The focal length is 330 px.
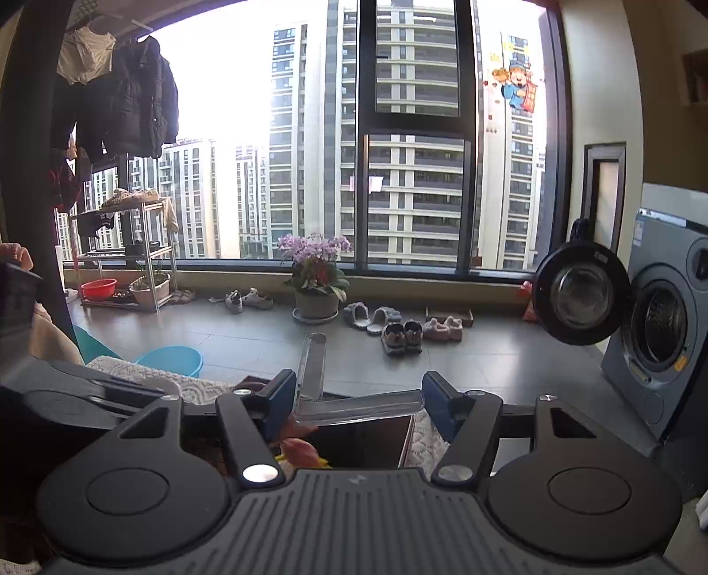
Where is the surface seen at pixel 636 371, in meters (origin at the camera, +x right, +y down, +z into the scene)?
(1.217, 0.310, 1.030)

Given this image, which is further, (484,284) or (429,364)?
(484,284)

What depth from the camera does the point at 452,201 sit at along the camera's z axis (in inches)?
79.22

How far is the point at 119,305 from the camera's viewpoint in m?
2.09

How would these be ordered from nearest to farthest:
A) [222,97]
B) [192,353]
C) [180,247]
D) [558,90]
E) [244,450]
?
[244,450]
[192,353]
[558,90]
[222,97]
[180,247]

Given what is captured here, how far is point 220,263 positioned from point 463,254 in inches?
68.53

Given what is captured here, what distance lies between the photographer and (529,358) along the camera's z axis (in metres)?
1.53

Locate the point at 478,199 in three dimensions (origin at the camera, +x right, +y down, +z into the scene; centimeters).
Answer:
(78.0, -66.1, 197.7)

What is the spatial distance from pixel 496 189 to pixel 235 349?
186.1cm

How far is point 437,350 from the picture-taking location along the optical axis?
163.4 centimetres

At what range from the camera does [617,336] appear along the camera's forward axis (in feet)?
3.99

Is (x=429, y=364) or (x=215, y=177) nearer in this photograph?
(x=429, y=364)

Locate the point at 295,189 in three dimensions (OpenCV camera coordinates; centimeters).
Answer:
(-42.5, -74.9, 210.4)

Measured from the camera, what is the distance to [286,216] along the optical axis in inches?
85.71

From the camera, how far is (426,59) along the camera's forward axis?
1.66 metres

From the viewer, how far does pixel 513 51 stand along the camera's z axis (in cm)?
155.4

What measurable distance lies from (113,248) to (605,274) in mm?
3460

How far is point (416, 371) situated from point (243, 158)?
5.868 feet

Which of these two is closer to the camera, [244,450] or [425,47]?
[244,450]

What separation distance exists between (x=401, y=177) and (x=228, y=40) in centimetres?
166.3

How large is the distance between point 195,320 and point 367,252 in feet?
4.02

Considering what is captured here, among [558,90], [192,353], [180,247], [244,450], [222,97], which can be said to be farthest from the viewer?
[180,247]

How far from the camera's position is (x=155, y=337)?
1.69 metres
